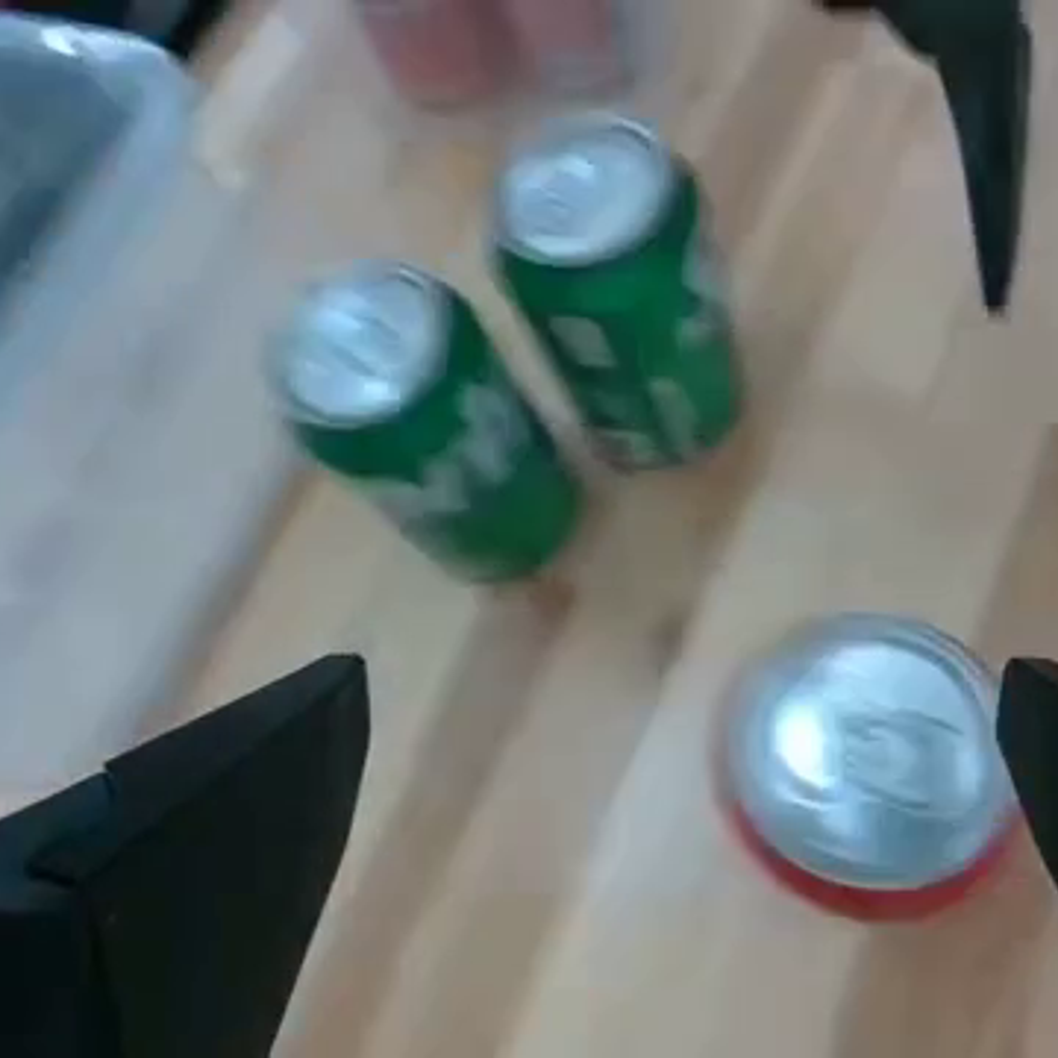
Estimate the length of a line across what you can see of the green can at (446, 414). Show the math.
Actual size ≈ 5.6 cm
Endpoints: (344, 478), (509, 376)
Apparent size = sqrt((509 - 344)^2 + (478 - 376)^2) = 194 px
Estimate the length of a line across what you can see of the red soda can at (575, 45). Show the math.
Actual size ≈ 4.8 cm
Endpoints: (521, 45), (627, 45)
Apparent size = 627 - 521 = 106 px
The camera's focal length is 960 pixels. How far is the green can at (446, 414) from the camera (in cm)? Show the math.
Depth = focal length * actual size / apparent size = 960 * 5.6 / 194 = 27.7 cm
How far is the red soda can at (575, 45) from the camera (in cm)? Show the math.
Depth = focal length * actual size / apparent size = 960 * 4.8 / 106 = 43.5 cm
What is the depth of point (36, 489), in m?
0.44
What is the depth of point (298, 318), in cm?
27.2
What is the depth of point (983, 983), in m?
0.28
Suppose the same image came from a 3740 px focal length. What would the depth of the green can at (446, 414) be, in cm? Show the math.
Depth = focal length * actual size / apparent size = 3740 * 5.6 / 194 = 108.0 cm
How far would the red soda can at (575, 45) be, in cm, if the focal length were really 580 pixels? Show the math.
Depth = focal length * actual size / apparent size = 580 * 4.8 / 106 = 26.3 cm
